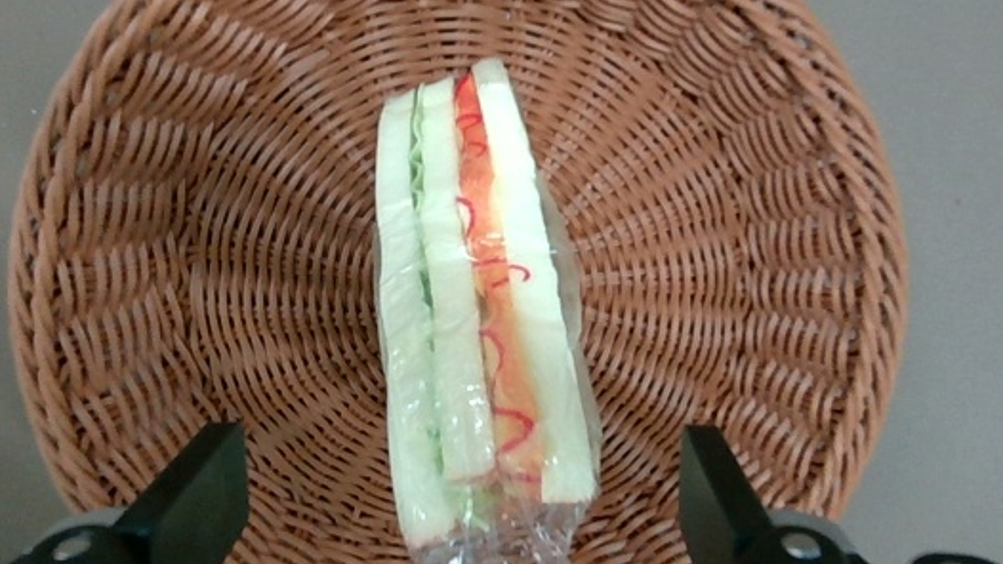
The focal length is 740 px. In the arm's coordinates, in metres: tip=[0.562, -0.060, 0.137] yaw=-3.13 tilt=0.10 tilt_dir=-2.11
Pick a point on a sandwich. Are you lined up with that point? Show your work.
Sandwich: pixel (477, 324)
Where the gripper would land: (470, 411)
Offset right in the picture ≈ 0.002 m
Offset up in the picture ≈ 0.017 m
Picture right, in the arm's axes = (cos(yaw), sin(yaw)) = (cos(-3.13), sin(-3.13)) = (-1.000, -0.012)
Picture up, in the arm's axes = (-sin(yaw), cos(yaw)) = (0.012, -1.000)
Move = offset right × picture right + offset up × picture up = 0.002 × (-1.000, -0.012) + 0.017 × (0.012, -1.000) = (-0.002, -0.017) m
Goal = tip + move = (0.562, -0.060) + (-0.002, -0.017) = (0.560, -0.077) m
Distance to move = √((-0.002)² + (-0.017)²) = 0.017 m
Lined up (within 0.02 m)? 0.017 < 0.02, so yes
